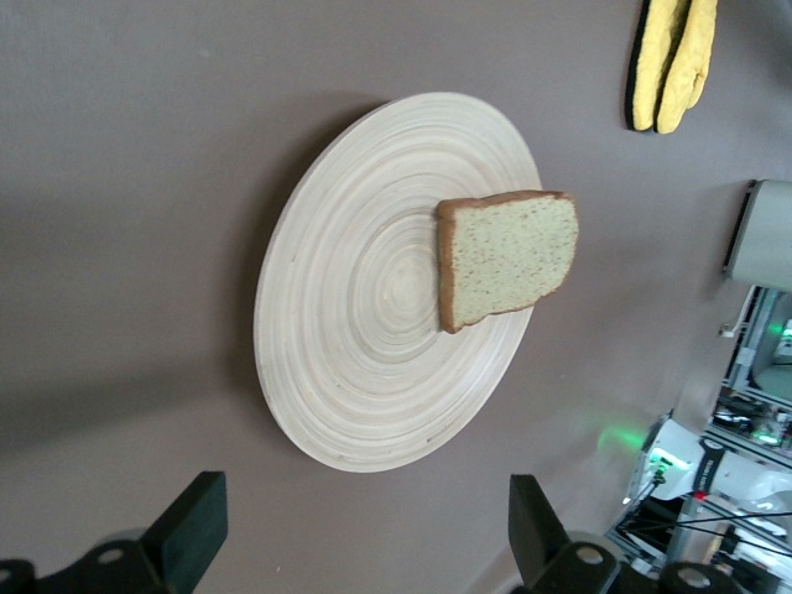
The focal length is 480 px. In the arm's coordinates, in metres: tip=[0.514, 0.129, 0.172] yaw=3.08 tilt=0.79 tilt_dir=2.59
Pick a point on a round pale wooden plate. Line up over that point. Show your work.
Round pale wooden plate: pixel (366, 384)
Spot straight below the gripper: (188, 322)
Offset right in the picture ≈ 0.120 m
Offset up in the picture ≈ -0.096 m
Picture right, in the arm's axes = (cos(yaw), sin(yaw)) = (cos(3.08), sin(3.08)) = (-0.998, 0.062)
Picture up, in the arm's axes = (-sin(yaw), cos(yaw)) = (-0.062, -0.998)
Move = offset right × picture right + offset up × picture up = 0.120 × (-0.998, 0.062) + (-0.096) × (-0.062, -0.998) = (-0.114, 0.103) m
New position = tip + move = (0.514, 0.129) + (-0.114, 0.103) = (0.400, 0.232) m
Length of the move = √((-0.114)² + 0.103²) = 0.154 m
Lined up before the move (within 0.02 m)? 0.154 ≥ 0.02, so no
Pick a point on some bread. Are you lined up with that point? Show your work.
Bread: pixel (507, 244)
Spot straight below the gripper: (188, 322)
Offset right in the picture ≈ 0.260 m
Offset up in the picture ≈ -0.004 m
Picture right, in the arm's axes = (cos(yaw), sin(yaw)) = (cos(3.08), sin(3.08)) = (-0.998, 0.062)
Picture up, in the arm's axes = (-sin(yaw), cos(yaw)) = (-0.062, -0.998)
Move = offset right × picture right + offset up × picture up = 0.260 × (-0.998, 0.062) + (-0.004) × (-0.062, -0.998) = (-0.259, 0.020) m
New position = tip + move = (0.514, 0.129) + (-0.259, 0.020) = (0.255, 0.149) m
Length of the move = √((-0.259)² + 0.020²) = 0.260 m
Lined up (within 0.02 m)? 0.260 ≥ 0.02, so no
